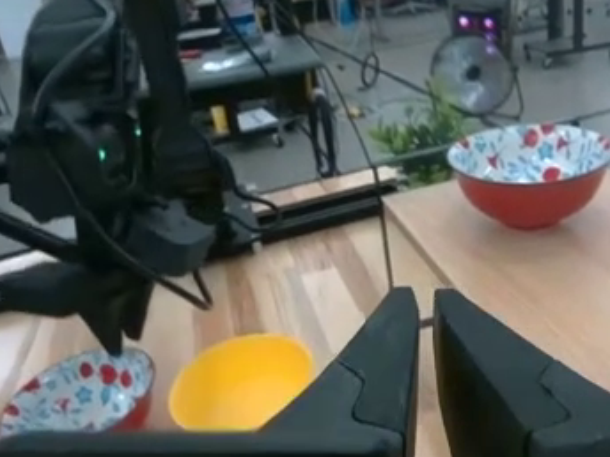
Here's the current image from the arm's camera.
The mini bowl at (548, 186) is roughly 3.9 inches across.
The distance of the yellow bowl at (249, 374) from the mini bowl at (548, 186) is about 11.8 inches.
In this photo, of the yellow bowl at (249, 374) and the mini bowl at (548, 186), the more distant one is the yellow bowl.
